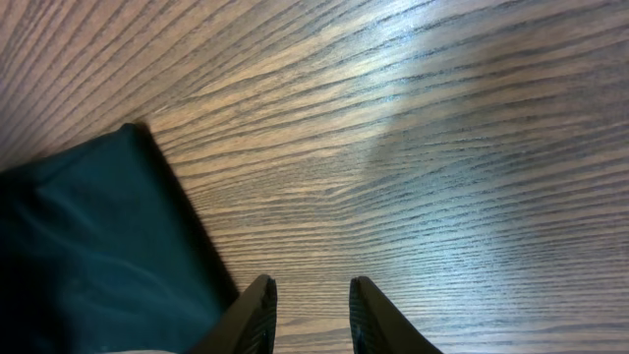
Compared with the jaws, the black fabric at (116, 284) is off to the left.
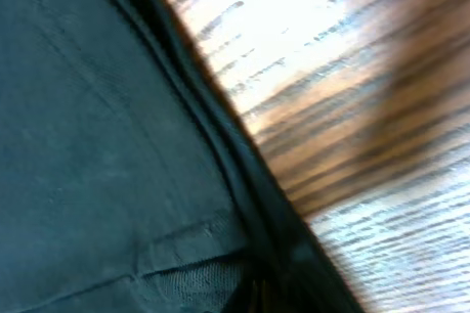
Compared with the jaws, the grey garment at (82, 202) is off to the left.
